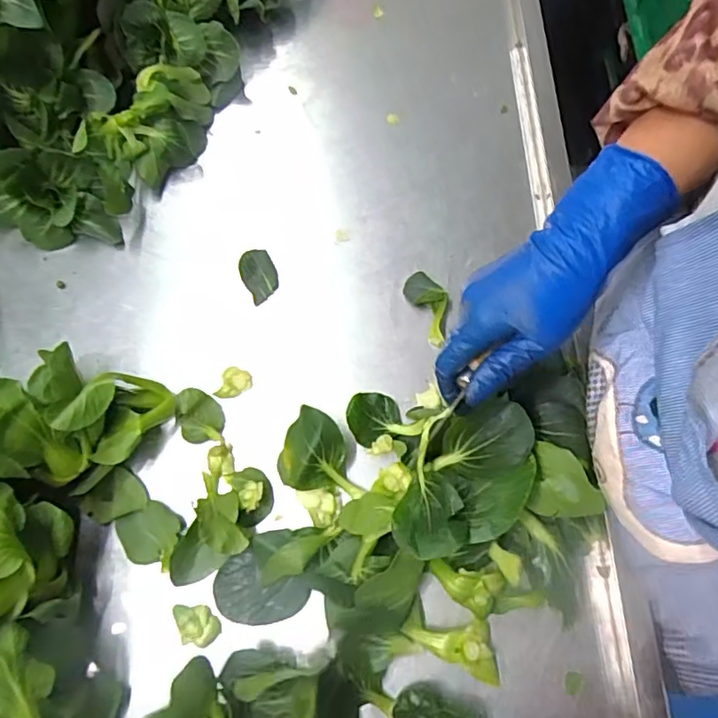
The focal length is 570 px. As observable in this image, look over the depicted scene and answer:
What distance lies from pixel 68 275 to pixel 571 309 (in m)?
0.407

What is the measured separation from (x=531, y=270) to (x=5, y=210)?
1.372 ft

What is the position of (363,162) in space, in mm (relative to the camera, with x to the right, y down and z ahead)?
(4, -173, 499)

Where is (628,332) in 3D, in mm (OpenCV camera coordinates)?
(167, -16, 351)

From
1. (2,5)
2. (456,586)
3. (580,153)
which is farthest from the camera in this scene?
(580,153)

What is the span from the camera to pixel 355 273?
47.5 cm

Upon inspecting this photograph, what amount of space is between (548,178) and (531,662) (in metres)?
0.373

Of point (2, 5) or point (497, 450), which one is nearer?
point (497, 450)

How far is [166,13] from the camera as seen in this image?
489mm

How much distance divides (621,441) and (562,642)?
0.158 m

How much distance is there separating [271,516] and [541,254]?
0.264 metres

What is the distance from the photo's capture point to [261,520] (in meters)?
0.422

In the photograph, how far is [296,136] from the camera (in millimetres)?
513

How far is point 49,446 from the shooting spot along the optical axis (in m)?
0.398

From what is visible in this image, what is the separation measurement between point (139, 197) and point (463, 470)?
377 millimetres

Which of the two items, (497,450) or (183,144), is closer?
(497,450)

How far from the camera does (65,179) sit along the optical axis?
466mm

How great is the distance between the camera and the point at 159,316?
47.2cm

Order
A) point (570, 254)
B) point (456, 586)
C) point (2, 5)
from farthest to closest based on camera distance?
1. point (2, 5)
2. point (456, 586)
3. point (570, 254)

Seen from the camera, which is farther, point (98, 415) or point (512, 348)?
point (98, 415)

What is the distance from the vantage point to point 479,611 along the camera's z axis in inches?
15.18

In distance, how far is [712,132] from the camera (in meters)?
0.315

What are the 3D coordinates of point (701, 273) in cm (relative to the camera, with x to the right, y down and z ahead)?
(15.3, -3.8, 25.2)
